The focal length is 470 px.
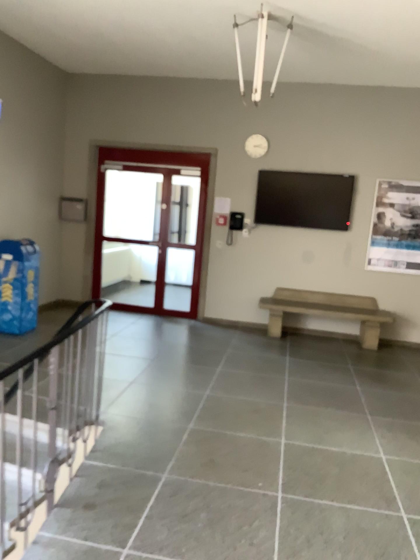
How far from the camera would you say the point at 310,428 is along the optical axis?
359 cm

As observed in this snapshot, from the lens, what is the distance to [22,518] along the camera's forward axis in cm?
221

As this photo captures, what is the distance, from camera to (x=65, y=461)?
2676mm

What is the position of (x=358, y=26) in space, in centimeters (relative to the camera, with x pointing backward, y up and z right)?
(-426, 223, 135)

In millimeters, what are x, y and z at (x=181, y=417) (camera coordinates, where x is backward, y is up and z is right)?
(-3611, -1100, -211)

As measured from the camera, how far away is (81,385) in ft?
9.22

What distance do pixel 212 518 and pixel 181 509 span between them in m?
0.17

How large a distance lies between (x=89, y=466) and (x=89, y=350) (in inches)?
28.0

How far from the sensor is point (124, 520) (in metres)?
2.40

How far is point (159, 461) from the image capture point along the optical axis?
2.98 metres

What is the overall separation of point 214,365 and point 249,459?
1.84m

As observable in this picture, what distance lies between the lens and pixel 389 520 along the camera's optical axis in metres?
2.58

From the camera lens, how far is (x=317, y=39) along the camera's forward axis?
4.69 meters

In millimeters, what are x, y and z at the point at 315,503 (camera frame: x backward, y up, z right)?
(-2678, -1300, 600)

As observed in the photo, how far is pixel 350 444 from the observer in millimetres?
3400
